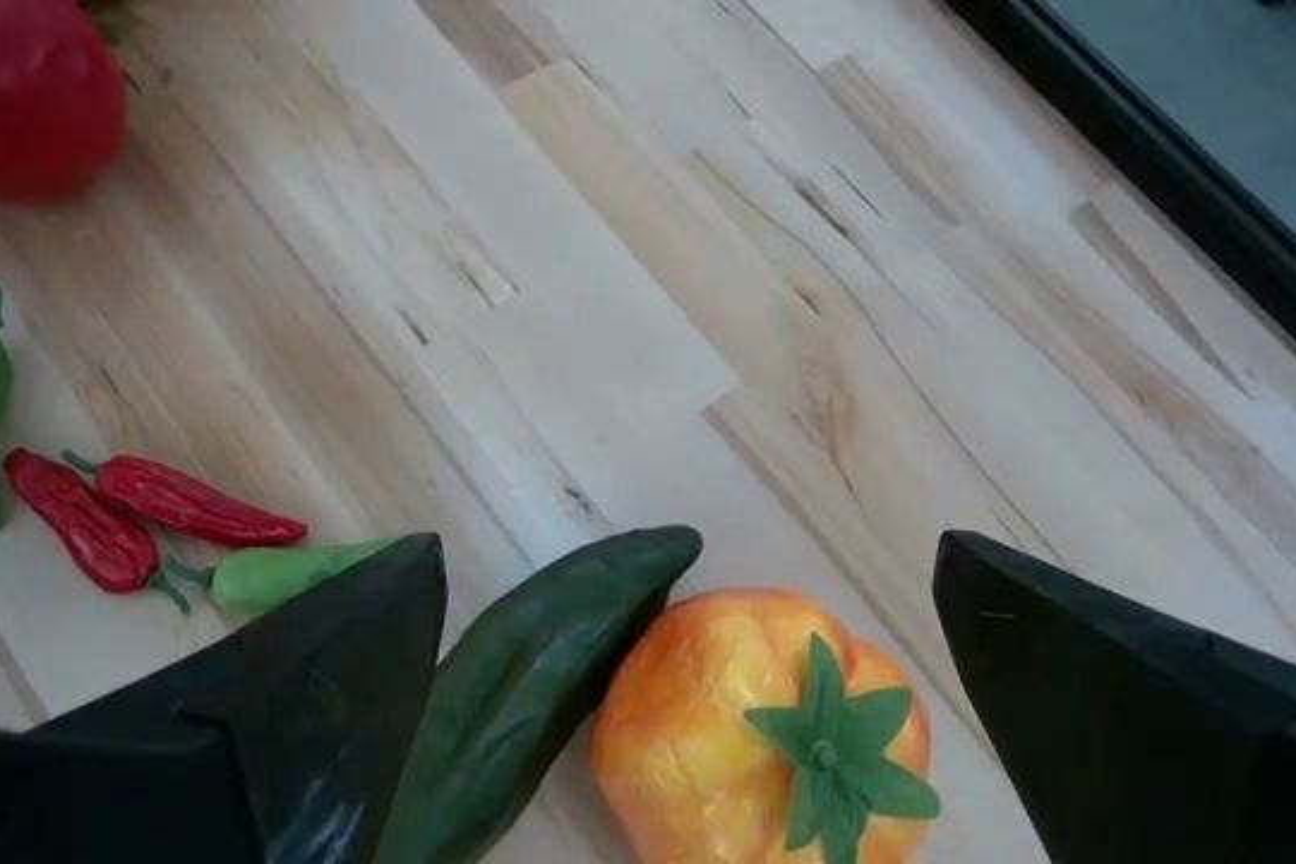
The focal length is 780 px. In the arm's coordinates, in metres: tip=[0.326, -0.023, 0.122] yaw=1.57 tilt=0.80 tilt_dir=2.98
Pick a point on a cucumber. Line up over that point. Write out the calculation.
Cucumber: at (534, 673)
Spot straight below the gripper: (598, 673)
Gap right in the image ≈ -0.017 m
Gap up in the image ≈ -0.001 m
Image right, in the arm's axes = (cos(yaw), sin(yaw)) = (cos(1.57), sin(1.57)) = (0.001, 1.000)
Image up, in the arm's axes = (-sin(yaw), cos(yaw)) = (-1.000, 0.001)
Move = gap right · image right + gap up · image up = -0.017 · (0.001, 1.000) + (-0.001) · (-1.000, 0.001) = (0.001, -0.017) m
Goal = tip + move = (0.326, -0.023) + (0.001, -0.017) = (0.327, -0.040) m
Distance to move = √(0.001² + (-0.017)²) = 0.017 m
Lined up before moving (within 0.02 m)? 0.017 < 0.02, so yes
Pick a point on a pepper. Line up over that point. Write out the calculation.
Pepper: at (769, 726)
Spot straight below the gripper: (598, 673)
Gap right in the image ≈ 0.032 m
Gap up in the image ≈ -0.016 m
Image right, in the arm's axes = (cos(yaw), sin(yaw)) = (cos(1.57), sin(1.57)) = (0.001, 1.000)
Image up, in the arm's axes = (-sin(yaw), cos(yaw)) = (-1.000, 0.001)
Move = gap right · image right + gap up · image up = 0.032 · (0.001, 1.000) + (-0.016) · (-1.000, 0.001) = (0.016, 0.032) m
Goal = tip + move = (0.326, -0.023) + (0.016, 0.032) = (0.342, 0.009) m
Distance to move = √(0.016² + 0.032²) = 0.036 m
Lined up before moving (within 0.02 m)? 0.036 ≥ 0.02, so no
